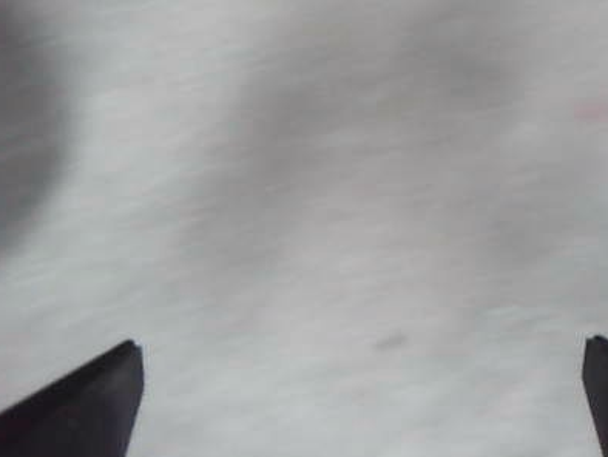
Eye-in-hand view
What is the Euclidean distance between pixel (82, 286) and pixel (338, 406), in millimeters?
Approx. 101 millimetres
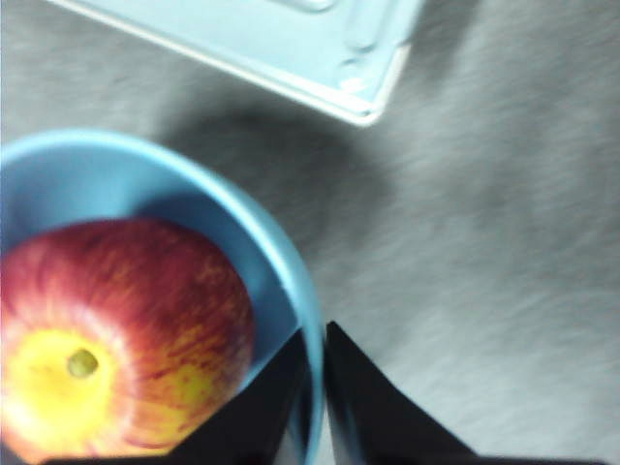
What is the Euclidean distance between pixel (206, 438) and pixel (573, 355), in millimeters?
Approx. 118 millimetres
